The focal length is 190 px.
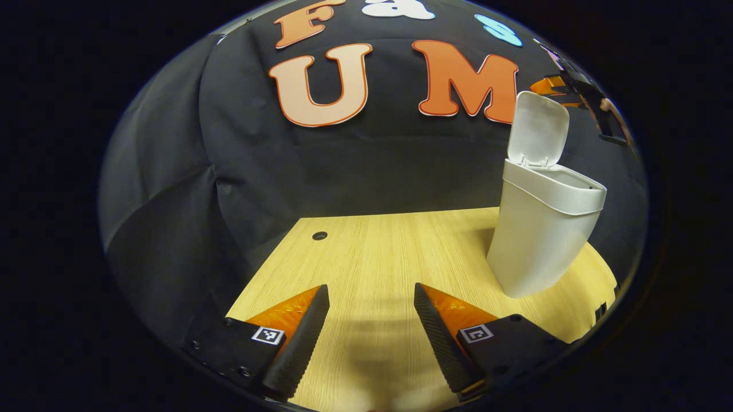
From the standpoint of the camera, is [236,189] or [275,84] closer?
[275,84]

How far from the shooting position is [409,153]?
1.639 ft

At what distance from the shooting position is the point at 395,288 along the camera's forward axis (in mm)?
375

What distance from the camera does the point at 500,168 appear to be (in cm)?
49.3

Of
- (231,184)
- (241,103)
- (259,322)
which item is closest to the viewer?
(259,322)

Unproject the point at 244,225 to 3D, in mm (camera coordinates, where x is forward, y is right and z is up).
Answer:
(525, -422, -59)

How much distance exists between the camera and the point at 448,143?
0.47 m

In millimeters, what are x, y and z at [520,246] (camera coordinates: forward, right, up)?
(256, 296, -81)

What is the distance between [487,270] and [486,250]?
83 mm

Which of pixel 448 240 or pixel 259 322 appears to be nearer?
pixel 259 322

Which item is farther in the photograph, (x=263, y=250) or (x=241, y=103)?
(x=263, y=250)

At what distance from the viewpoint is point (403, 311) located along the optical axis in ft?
1.01

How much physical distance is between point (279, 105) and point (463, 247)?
710 millimetres

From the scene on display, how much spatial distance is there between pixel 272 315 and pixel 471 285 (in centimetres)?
42.4

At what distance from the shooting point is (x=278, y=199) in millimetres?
587

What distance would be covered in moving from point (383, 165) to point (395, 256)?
0.30 metres

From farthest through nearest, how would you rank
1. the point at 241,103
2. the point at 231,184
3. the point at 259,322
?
the point at 231,184
the point at 241,103
the point at 259,322

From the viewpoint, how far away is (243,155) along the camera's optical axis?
443 mm

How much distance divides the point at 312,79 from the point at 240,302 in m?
0.68

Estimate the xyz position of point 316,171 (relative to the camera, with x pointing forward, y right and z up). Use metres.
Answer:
(0.542, -0.157, 0.136)

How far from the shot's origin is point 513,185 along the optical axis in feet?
0.86

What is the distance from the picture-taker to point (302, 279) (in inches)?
16.22

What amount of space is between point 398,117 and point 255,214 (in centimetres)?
57.5
